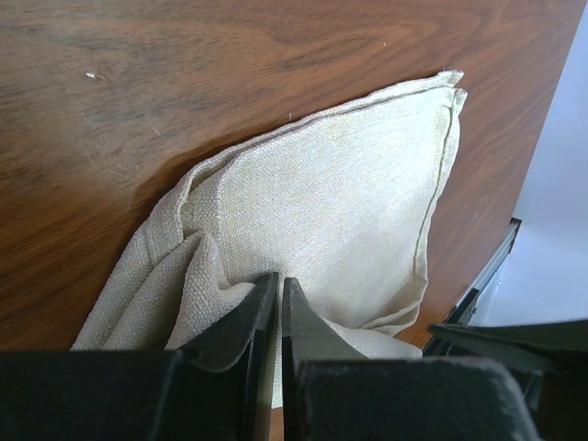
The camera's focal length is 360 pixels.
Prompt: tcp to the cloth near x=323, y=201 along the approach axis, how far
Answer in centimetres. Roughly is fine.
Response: 3

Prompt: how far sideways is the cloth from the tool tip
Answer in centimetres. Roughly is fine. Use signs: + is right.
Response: +2

